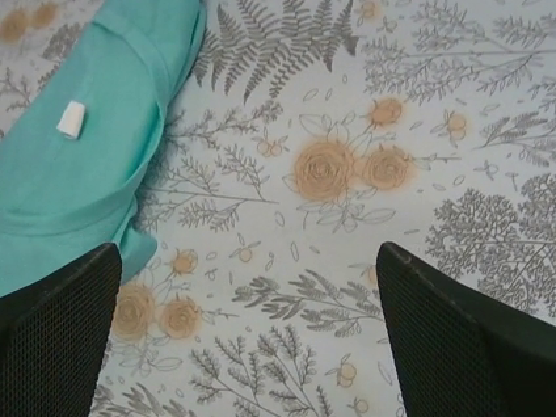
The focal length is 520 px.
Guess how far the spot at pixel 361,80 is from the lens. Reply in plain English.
The spot at pixel 361,80 sits 35.1 centimetres from the camera.
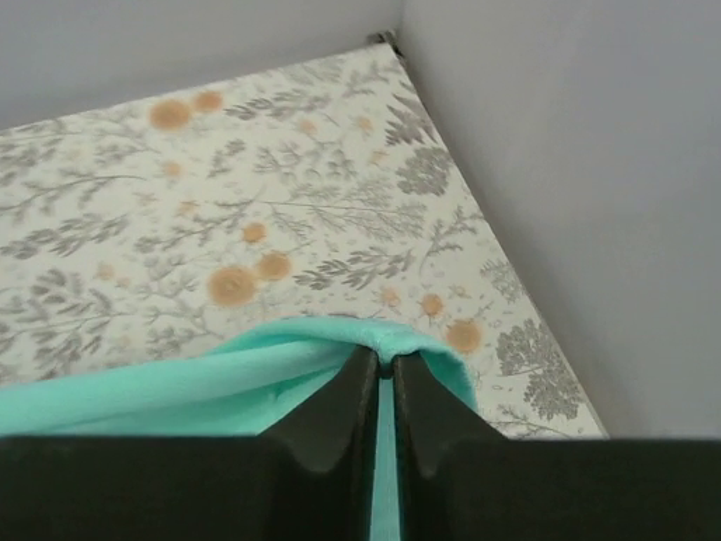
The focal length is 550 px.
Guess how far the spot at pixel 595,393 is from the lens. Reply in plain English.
The spot at pixel 595,393 sits 45.5 centimetres from the camera.
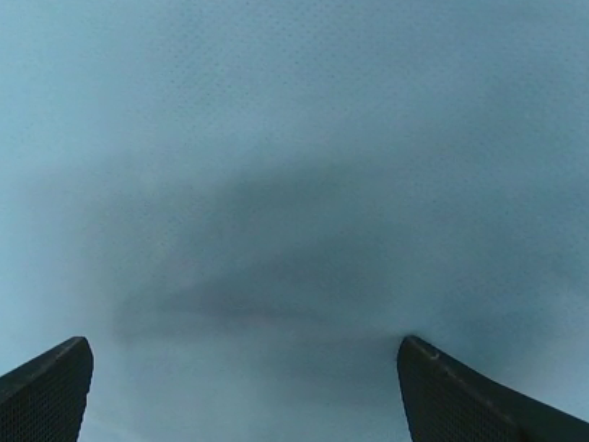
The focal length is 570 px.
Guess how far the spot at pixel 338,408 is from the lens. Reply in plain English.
The spot at pixel 338,408 sits 16.1 centimetres from the camera.
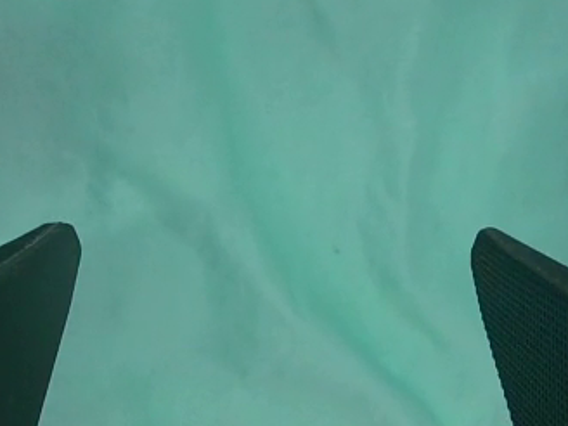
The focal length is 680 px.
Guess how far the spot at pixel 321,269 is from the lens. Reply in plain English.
The spot at pixel 321,269 sits 30.9 centimetres from the camera.
